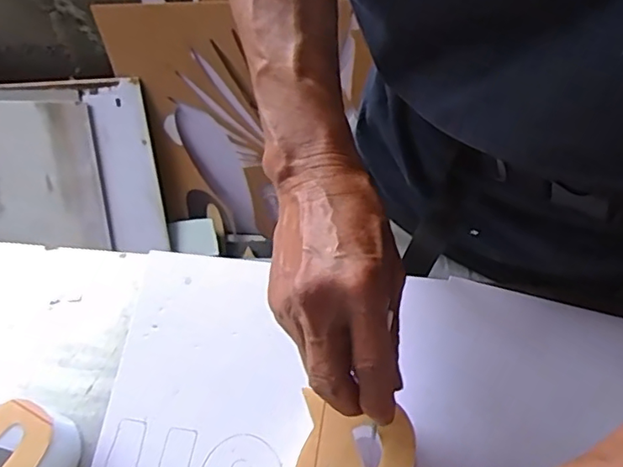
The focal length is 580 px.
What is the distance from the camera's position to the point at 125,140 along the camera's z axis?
1.220 meters

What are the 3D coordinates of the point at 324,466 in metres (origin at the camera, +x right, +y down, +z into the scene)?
(0.008, 0.138, 0.332)

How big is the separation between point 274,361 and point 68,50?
1044mm

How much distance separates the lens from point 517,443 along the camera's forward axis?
1.219 ft

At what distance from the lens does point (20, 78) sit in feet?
4.291

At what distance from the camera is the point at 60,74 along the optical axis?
1345 mm

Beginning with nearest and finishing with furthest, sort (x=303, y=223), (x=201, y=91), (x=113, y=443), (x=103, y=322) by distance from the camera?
(x=303, y=223), (x=113, y=443), (x=103, y=322), (x=201, y=91)

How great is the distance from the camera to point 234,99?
1.191m

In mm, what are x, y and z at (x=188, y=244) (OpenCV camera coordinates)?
(-266, 27, 1289)

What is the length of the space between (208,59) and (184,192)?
0.291 metres

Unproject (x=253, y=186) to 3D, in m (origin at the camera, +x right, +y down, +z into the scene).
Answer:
(-0.126, -0.103, 1.302)

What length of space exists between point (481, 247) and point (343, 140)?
146 mm

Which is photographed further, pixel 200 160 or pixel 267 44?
pixel 200 160

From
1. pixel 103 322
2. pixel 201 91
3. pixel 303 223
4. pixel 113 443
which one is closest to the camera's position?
pixel 303 223

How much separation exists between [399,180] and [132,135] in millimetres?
920

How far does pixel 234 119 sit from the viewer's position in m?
1.211

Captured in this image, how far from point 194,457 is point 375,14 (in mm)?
295

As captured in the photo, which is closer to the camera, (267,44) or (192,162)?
(267,44)

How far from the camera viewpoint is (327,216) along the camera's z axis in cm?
30.6

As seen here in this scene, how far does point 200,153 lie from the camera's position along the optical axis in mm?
1267

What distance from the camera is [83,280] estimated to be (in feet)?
1.551

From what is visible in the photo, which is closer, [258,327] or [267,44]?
[267,44]

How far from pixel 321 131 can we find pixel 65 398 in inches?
10.49
